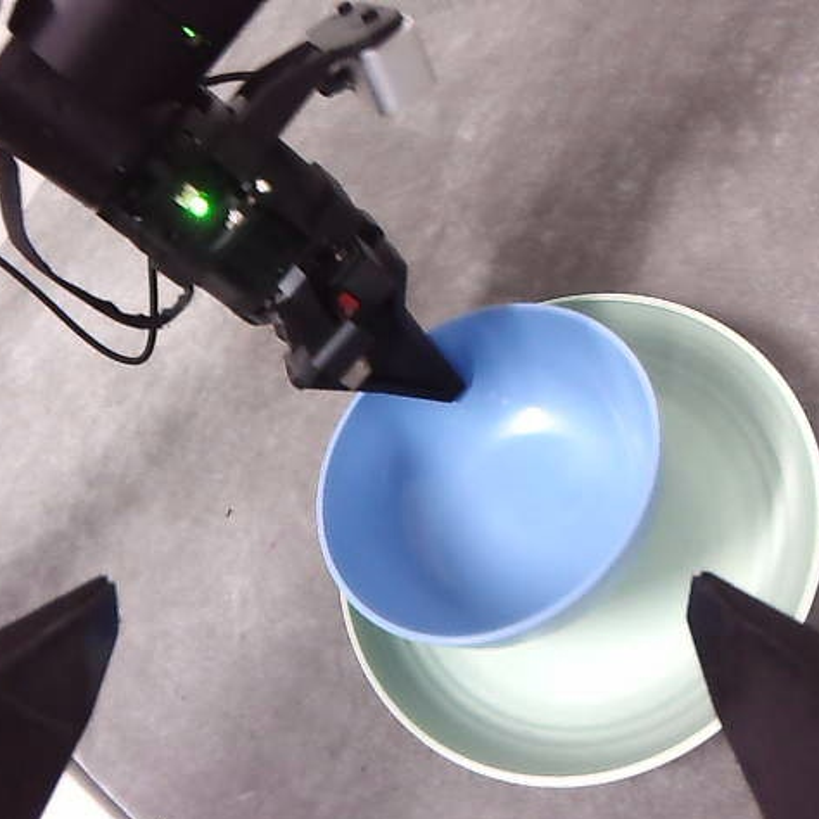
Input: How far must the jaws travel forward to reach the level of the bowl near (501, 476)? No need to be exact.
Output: ~20 cm.
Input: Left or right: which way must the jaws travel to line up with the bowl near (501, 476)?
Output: Right.
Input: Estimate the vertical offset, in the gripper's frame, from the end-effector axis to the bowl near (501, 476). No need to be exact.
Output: Down by 8 cm.
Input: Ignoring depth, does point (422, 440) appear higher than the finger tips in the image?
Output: Yes.
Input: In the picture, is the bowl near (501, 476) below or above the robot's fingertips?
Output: Above.
